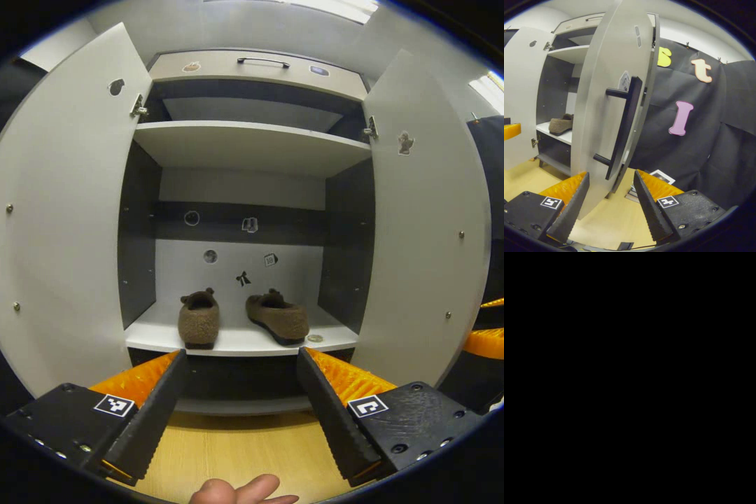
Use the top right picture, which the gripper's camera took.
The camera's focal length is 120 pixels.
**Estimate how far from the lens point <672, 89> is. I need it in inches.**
32.4

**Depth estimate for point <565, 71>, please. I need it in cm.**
53.9

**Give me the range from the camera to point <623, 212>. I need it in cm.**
39.3

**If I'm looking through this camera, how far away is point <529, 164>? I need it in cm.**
46.1

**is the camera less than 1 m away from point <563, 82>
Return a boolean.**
True

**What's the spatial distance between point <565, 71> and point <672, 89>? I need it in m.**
0.797

